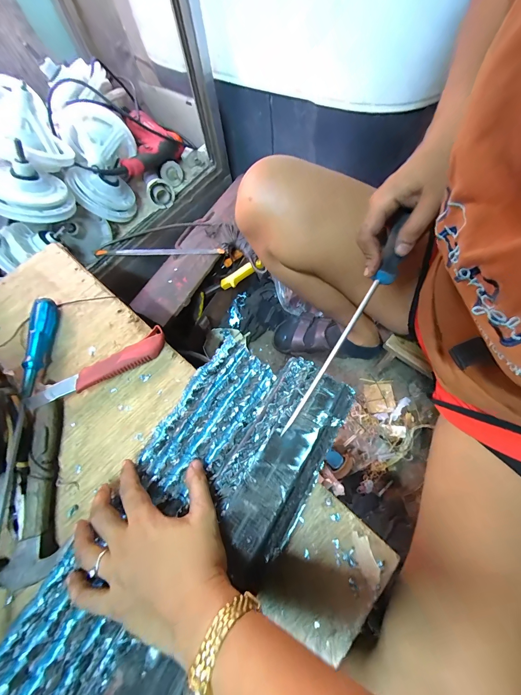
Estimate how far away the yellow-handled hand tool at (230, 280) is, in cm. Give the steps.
Edge pixels: (205, 293), (261, 264)
Physical size across the view ≈ 14.2 cm
Apparent size = √((261 - 205)² + (293 - 264)²) = 63 px
Focal length ≈ 280 px
Depth = focal length × physical size / apparent size = 280 × 14.2 / 63 = 63.1 cm
